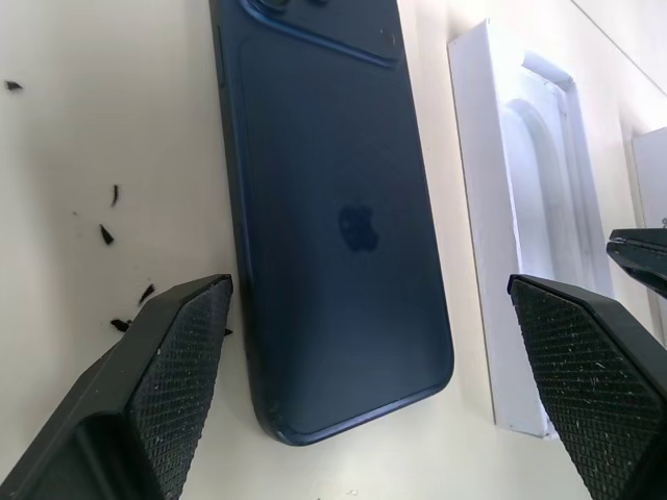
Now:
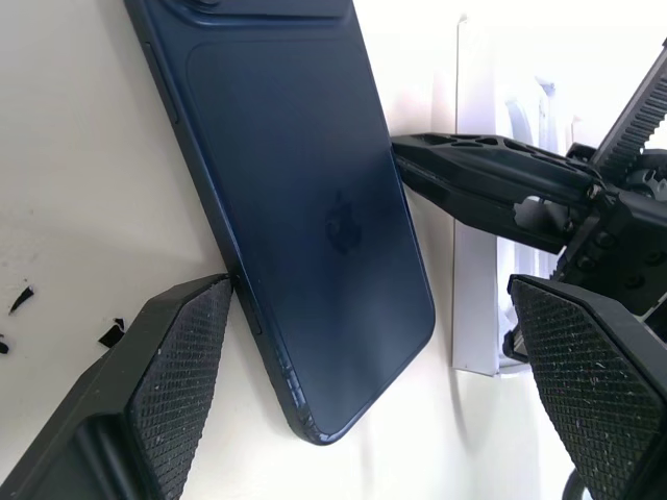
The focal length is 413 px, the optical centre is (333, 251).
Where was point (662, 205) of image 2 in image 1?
out of view
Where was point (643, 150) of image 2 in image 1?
out of view
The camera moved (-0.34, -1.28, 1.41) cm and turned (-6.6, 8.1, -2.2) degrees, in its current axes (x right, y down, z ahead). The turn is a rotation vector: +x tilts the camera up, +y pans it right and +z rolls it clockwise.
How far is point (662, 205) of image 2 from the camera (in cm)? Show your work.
Match in image 1: out of view, so can't triangulate
Depth by eye ≈ 12.0 cm
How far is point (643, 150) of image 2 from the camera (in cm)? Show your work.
Match in image 1: out of view, so can't triangulate
Depth by eye ≈ 13.7 cm
